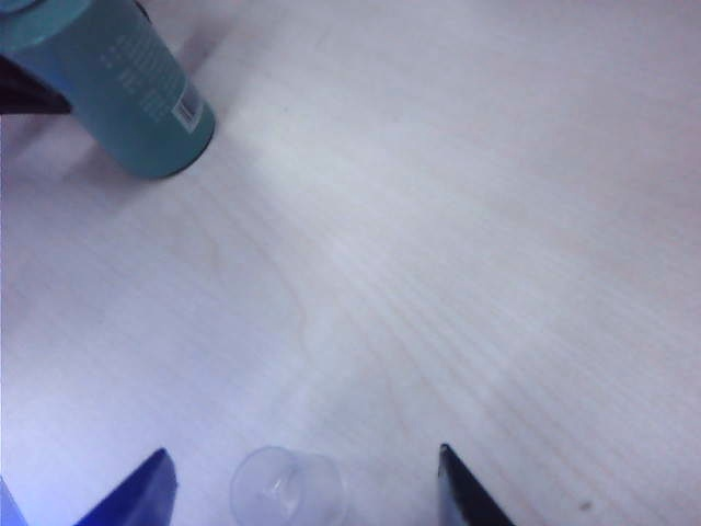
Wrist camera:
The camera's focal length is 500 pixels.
Suppose a caption reads 'the lid at pixel x=286, y=487 appears on the right side of the sprayer at pixel x=133, y=93'. Is the caption in error?
a) no
b) yes
a
Panning which way, left or right, would bring the sprayer at pixel x=133, y=93 through the centre of the view before it exits?
a) left
b) right
a
Rejecting the object shown lower in the frame, which of the lid at pixel x=286, y=487 or the sprayer at pixel x=133, y=93 would be chosen?
a) the sprayer
b) the lid
a
